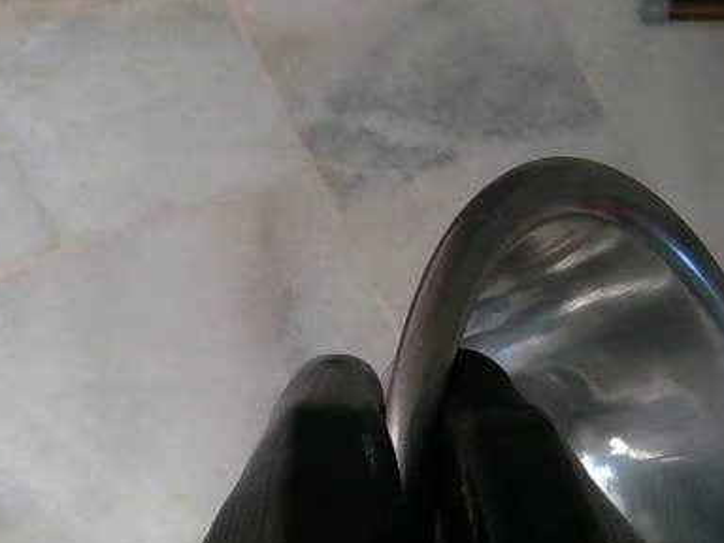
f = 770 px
Who is nearer to the camera, point (4, 112) or point (602, 302)?
Options: point (4, 112) | point (602, 302)
point (602, 302)

So how far away from us is point (138, 500) in this picture?
Options: 262.4 cm | 130.8 cm | 32.5 cm | 65.2 cm
65.2 cm

whether point (17, 16) is farther from the viewer than point (557, 257)
Options: No | Yes
Yes

Could you tell me how far apart point (170, 202) and point (17, 16) really are?
Options: 10.8 cm | 22.0 cm
22.0 cm

